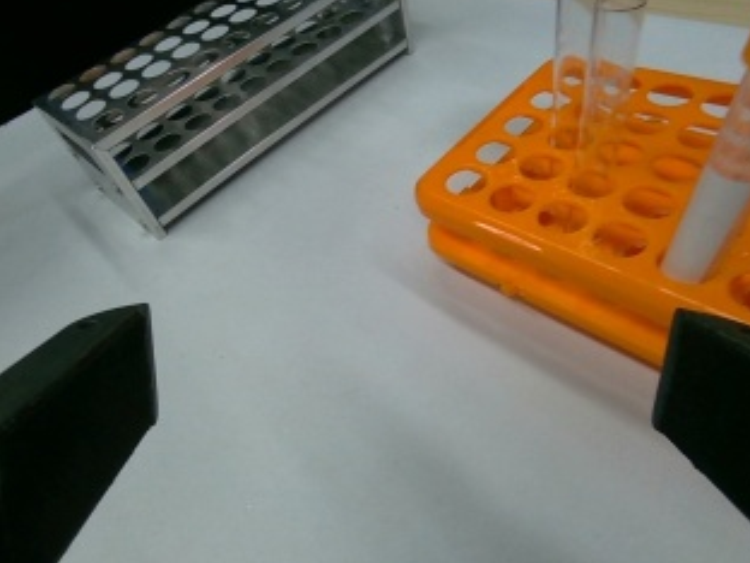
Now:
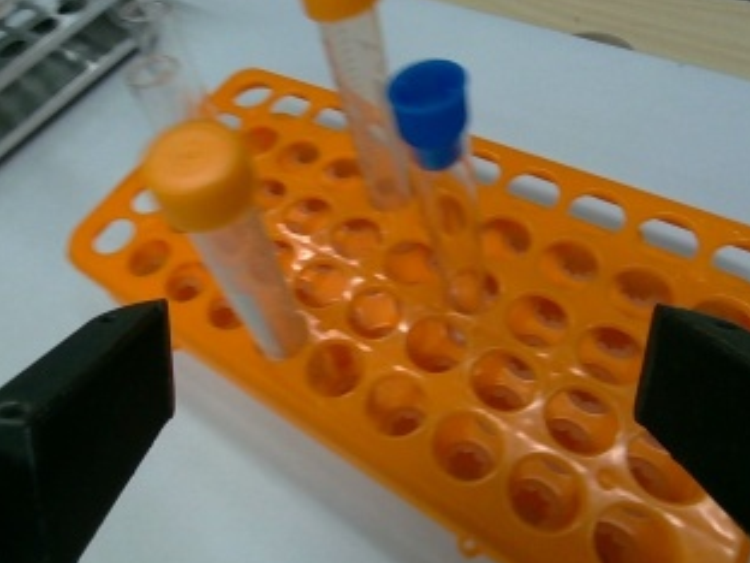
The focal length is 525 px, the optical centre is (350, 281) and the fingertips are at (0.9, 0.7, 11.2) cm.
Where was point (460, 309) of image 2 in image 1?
out of view
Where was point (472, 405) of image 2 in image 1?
out of view
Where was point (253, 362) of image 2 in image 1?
[669, 285]
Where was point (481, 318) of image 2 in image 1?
out of view
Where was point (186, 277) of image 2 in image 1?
[559, 213]
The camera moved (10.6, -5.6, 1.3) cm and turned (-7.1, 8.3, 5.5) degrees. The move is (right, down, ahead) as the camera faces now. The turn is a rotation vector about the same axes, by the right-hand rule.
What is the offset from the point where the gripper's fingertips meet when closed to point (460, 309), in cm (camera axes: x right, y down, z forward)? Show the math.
Same point in image 1: out of view, so can't triangulate
Estimated depth ≈ 16.2 cm
Right of the camera = (x - centre x) × depth / focal length = (460 - 350) × 16.2 / 525 = 3.4 cm
Down from the camera = (y - centre y) × depth / focal length = (309 - 281) × 16.2 / 525 = 0.9 cm
Offset = (right, down, depth) - fingertips = (3.4, 0.9, 16.2) - (0.9, 0.7, 11.2) = (2.5, 0.2, 5.0) cm
If I closed now, would that point be between the fingertips? no
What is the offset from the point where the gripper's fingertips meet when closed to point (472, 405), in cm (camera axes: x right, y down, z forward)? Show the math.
Same point in image 1: out of view, so can't triangulate
Estimated depth ≈ 14.7 cm
Right of the camera = (x - centre x) × depth / focal length = (472 - 350) × 14.7 / 525 = 3.4 cm
Down from the camera = (y - centre y) × depth / focal length = (405 - 281) × 14.7 / 525 = 3.5 cm
Offset = (right, down, depth) - fingertips = (3.4, 3.5, 14.7) - (0.9, 0.7, 11.2) = (2.5, 2.8, 3.5) cm
If I closed now, would that point be between the fingertips? no
